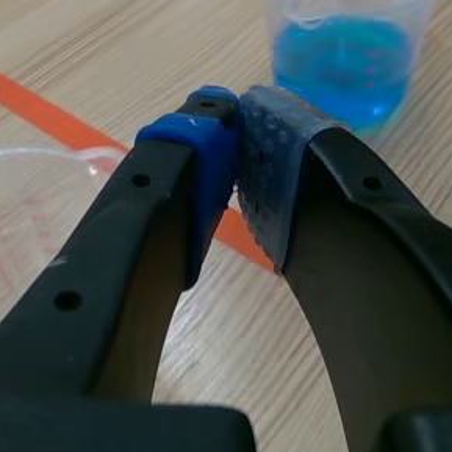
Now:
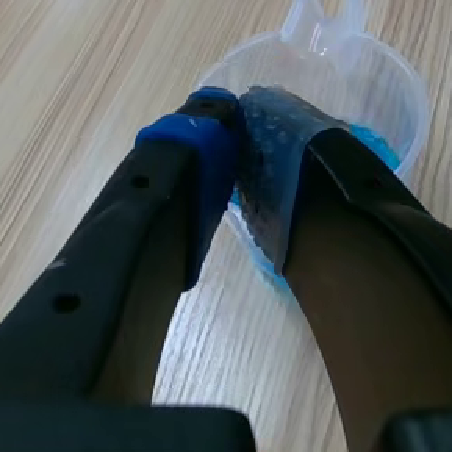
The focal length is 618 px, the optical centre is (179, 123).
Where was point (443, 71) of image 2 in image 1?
out of view
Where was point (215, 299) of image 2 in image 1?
hidden
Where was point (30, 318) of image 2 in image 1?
on the gripper
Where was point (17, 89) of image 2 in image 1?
out of view
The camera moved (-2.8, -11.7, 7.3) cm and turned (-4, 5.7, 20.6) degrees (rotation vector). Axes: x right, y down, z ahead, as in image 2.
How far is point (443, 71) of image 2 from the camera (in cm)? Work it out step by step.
Match in image 1: out of view, so can't triangulate
Estimated depth ≈ 33.8 cm
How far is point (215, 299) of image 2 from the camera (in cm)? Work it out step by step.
Match in image 1: hidden, so can't triangulate
Estimated depth ≈ 29.1 cm
